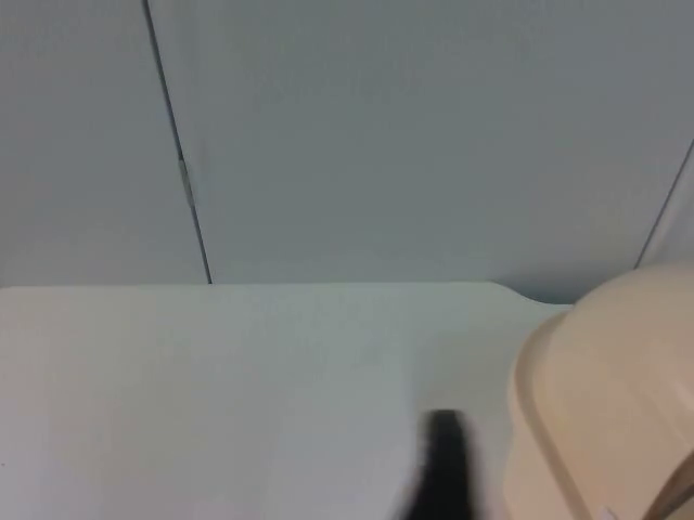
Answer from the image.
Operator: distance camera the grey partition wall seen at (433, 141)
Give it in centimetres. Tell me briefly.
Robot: Its depth is about 50.5 cm.
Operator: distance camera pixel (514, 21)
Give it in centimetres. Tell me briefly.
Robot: Pixel (514, 21) sits about 43.4 cm away.
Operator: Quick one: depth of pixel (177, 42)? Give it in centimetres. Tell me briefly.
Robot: The camera is 43.6 cm from pixel (177, 42).
